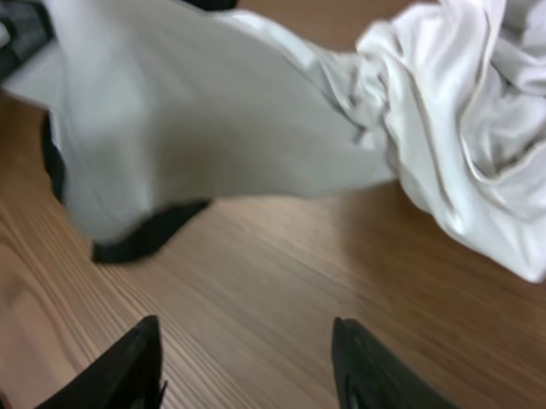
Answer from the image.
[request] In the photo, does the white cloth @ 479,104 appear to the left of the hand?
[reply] No.
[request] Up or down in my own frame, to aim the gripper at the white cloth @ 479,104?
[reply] Up.
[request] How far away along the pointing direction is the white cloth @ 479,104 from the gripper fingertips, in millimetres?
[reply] About 161 mm.
